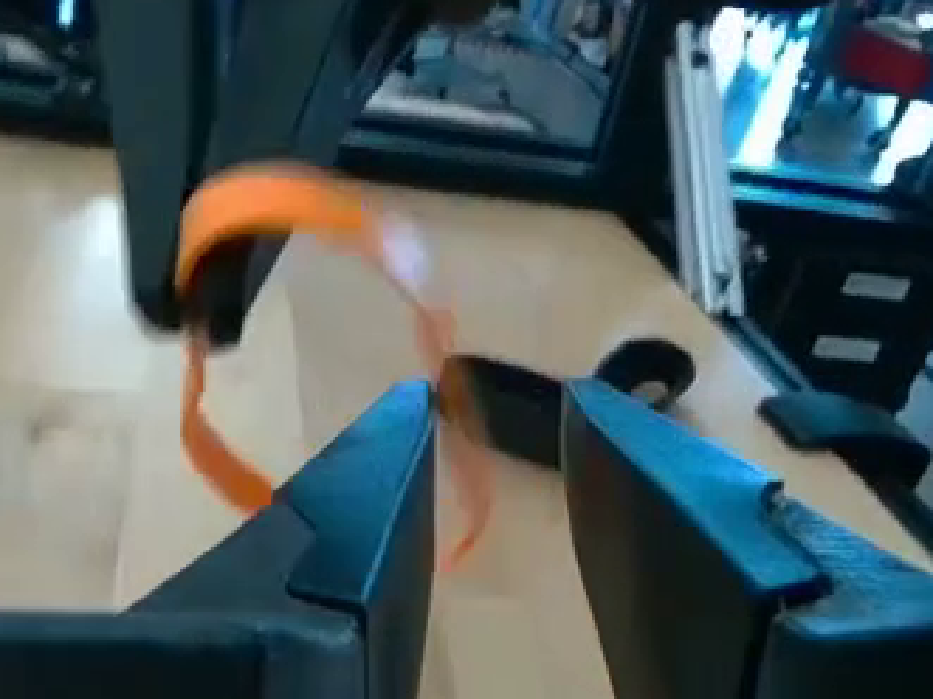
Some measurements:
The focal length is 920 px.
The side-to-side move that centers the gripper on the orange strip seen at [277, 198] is 2.4 cm to the left.
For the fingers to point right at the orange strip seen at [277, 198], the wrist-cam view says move up.
